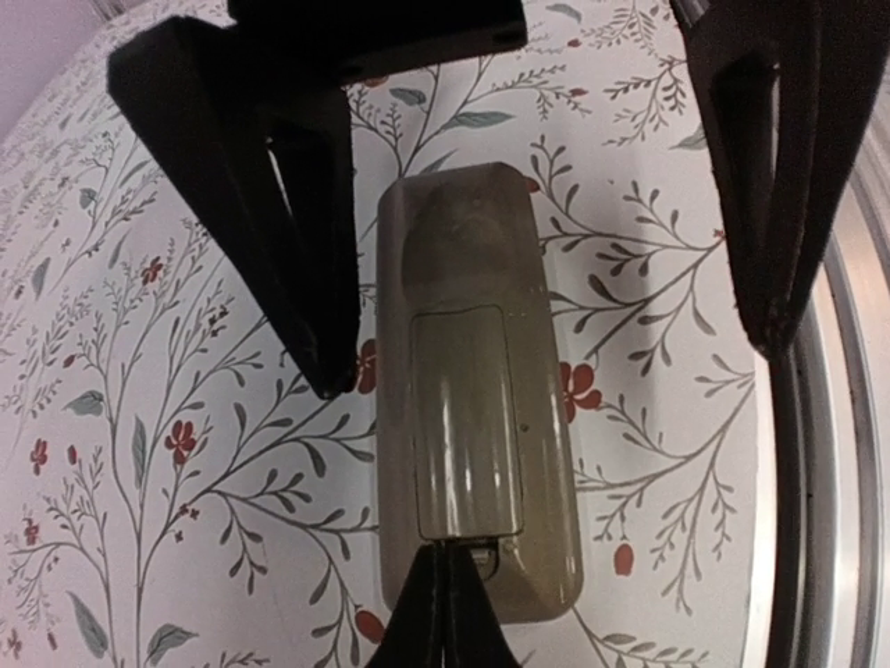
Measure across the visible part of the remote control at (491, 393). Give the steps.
Actual span ≈ 4.6 cm
Opposite edges: (379, 401), (562, 389)
Apparent span = sqrt((562 - 379)^2 + (401 - 389)^2) = 183 px
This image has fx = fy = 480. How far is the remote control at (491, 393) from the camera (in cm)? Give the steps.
Depth = focal length * actual span / apparent span = 480 * 4.6 / 183 = 12.1 cm
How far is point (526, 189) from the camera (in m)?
0.140
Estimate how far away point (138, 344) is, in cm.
17.3
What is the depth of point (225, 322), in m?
0.167
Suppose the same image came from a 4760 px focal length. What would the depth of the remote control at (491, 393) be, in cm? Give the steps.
Depth = focal length * actual span / apparent span = 4760 * 4.6 / 183 = 119.7 cm
